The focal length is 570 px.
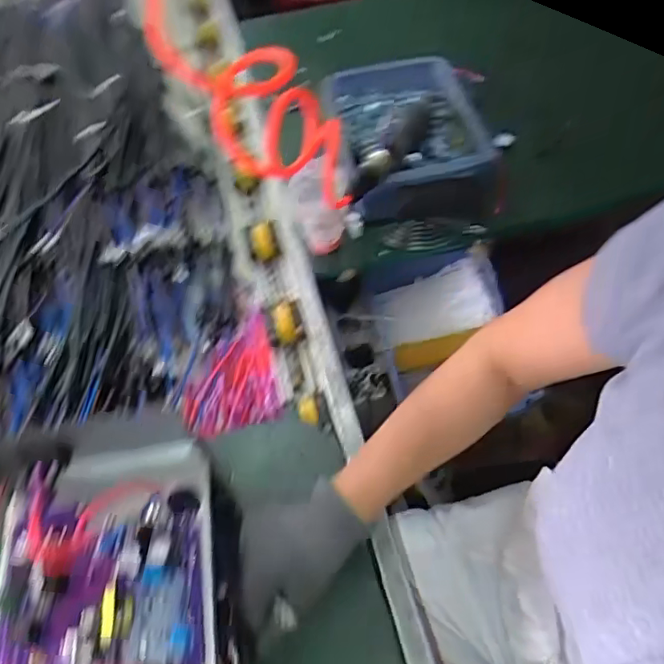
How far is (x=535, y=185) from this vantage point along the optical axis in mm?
792

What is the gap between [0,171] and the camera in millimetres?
992

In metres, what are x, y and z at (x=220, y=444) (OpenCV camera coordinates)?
(-0.112, 0.113, 0.569)

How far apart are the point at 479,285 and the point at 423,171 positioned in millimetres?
165

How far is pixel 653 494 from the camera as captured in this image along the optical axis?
0.272 meters

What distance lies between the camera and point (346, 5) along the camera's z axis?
1.220 m

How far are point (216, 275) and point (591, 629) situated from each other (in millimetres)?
636

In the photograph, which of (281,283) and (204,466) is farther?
(281,283)

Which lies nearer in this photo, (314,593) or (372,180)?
(314,593)

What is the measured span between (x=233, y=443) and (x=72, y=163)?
671 mm

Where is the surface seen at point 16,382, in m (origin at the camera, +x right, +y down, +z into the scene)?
(-0.374, 0.059, 0.676)

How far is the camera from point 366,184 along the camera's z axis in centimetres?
66.0

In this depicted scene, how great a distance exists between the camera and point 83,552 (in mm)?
374

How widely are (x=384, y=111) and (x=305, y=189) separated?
0.192 m

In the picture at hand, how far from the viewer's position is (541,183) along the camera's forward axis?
793 millimetres

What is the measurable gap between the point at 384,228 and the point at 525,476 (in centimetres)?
35.6

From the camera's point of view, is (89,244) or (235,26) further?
(235,26)

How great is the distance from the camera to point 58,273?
31.48 inches

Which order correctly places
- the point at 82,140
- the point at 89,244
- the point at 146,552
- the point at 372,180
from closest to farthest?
1. the point at 146,552
2. the point at 372,180
3. the point at 89,244
4. the point at 82,140

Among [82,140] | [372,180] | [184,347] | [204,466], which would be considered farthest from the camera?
[82,140]

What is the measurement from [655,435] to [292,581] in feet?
1.018

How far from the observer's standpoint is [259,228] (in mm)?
777

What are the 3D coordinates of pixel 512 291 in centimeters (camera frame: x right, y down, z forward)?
(29.5, -6.6, 92.9)
